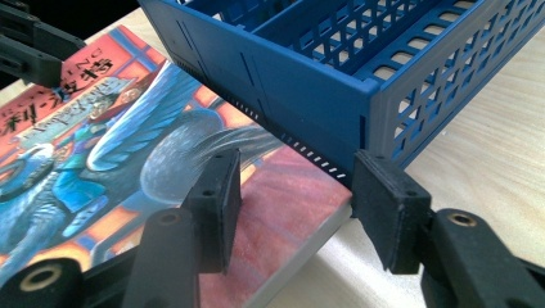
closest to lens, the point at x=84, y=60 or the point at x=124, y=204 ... the point at x=124, y=204
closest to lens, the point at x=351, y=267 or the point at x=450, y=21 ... the point at x=351, y=267
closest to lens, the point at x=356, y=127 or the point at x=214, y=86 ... the point at x=356, y=127
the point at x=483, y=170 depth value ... 16.9 centimeters
